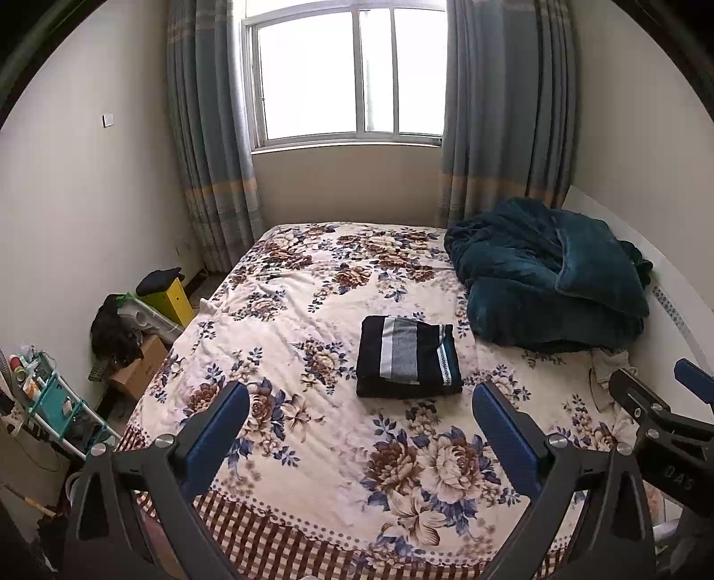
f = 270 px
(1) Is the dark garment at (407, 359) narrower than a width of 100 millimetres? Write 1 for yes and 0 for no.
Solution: 0
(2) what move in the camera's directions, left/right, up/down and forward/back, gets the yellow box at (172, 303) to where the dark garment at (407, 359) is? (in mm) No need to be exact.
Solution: 1362 millimetres to the right, 154 millimetres down, 738 millimetres back
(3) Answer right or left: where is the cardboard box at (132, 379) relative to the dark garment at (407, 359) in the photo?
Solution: Left
